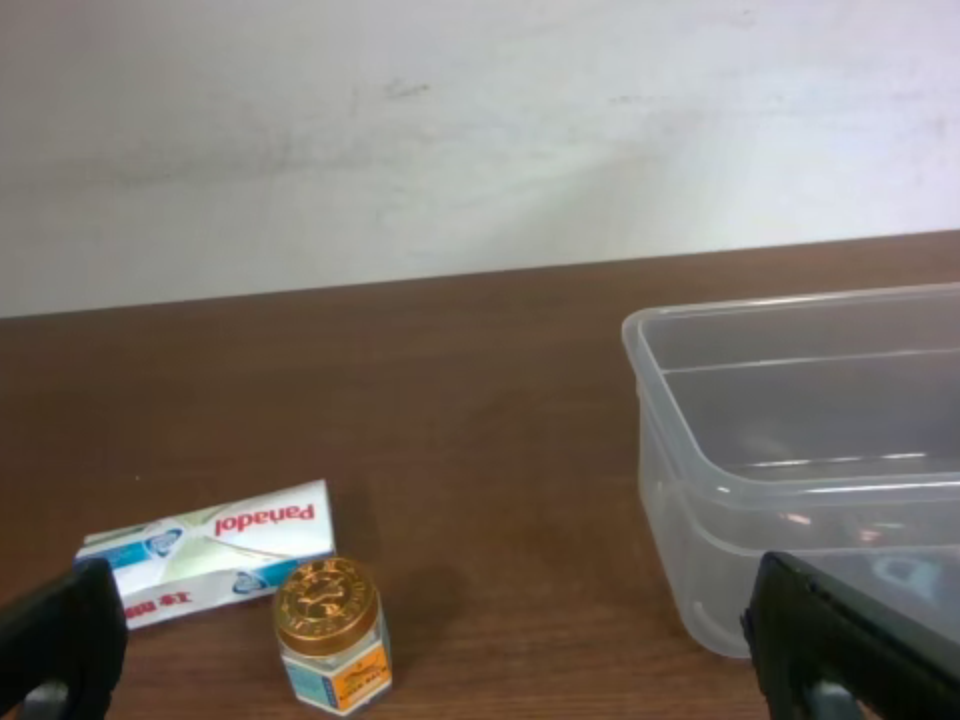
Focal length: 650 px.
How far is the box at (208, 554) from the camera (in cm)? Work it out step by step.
Actual size ≈ 4.5 cm
Endpoints: (198, 511), (221, 604)
Size in the image = √((221 − 198)² + (604 − 511)²) = 96 px
Distance = focal length × actual size ÷ size in the image = 650 × 4.5 ÷ 96 = 30.5 cm
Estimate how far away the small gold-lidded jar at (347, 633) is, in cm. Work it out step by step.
Actual size ≈ 4.0 cm
Endpoints: (280, 647), (385, 626)
Size in the image = √((385 − 280)² + (647 − 626)²) = 107 px
Distance = focal length × actual size ÷ size in the image = 650 × 4.0 ÷ 107 = 24.3 cm
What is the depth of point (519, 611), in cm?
29.1
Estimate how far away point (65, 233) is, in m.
0.614
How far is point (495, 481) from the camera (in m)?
0.367
